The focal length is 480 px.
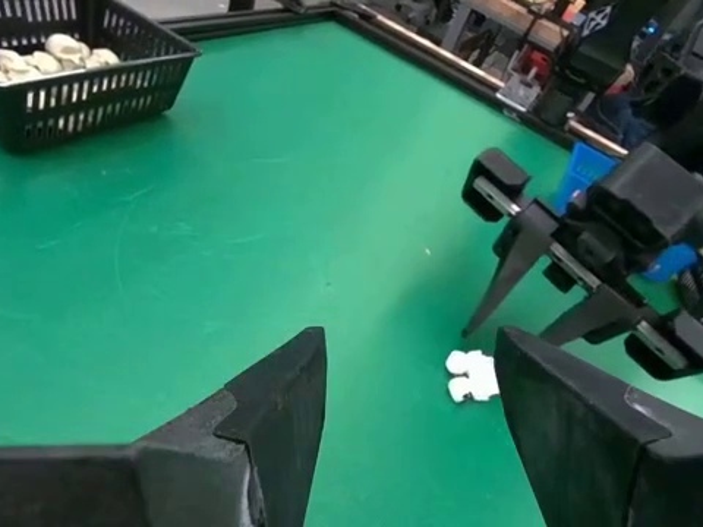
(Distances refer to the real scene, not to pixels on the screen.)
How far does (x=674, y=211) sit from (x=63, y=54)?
0.41m

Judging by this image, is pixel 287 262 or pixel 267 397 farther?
pixel 287 262

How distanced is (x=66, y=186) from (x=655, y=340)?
36.2 centimetres

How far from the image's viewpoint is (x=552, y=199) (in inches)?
21.28

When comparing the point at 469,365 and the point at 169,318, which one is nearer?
the point at 169,318

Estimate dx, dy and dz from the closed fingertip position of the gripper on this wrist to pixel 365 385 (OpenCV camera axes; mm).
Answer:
(-6, 45, 139)

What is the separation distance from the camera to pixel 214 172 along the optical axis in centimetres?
35.5

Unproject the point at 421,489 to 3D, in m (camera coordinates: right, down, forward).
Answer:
(0.031, 0.102, 0.212)

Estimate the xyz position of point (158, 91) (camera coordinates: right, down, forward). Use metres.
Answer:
(-0.143, -0.128, 0.356)

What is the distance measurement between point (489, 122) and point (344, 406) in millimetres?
572

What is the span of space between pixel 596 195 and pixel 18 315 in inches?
11.81

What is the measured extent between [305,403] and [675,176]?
249 millimetres

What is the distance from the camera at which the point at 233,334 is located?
0.795 feet

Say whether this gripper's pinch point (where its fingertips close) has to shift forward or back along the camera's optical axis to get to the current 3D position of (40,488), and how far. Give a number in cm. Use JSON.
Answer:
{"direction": "back", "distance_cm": 7.3}

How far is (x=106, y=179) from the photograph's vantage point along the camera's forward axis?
30.3 centimetres

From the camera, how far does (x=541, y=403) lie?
0.08 meters

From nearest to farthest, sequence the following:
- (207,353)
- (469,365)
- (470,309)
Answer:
(207,353) → (469,365) → (470,309)

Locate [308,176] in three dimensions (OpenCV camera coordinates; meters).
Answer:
(-0.036, -0.073, 0.402)

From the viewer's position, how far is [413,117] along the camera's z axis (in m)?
0.61

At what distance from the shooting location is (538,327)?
35.2 cm

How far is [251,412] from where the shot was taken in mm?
67

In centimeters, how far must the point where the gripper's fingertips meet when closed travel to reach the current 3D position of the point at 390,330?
18.3

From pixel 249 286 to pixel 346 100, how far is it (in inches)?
14.66

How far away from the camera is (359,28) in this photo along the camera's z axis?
775 millimetres

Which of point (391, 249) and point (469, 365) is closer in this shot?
point (469, 365)

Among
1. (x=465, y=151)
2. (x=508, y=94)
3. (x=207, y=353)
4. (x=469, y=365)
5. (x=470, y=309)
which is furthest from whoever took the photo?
(x=508, y=94)

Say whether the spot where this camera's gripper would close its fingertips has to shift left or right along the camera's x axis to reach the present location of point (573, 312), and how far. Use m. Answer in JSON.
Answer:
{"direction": "right", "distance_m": 0.121}
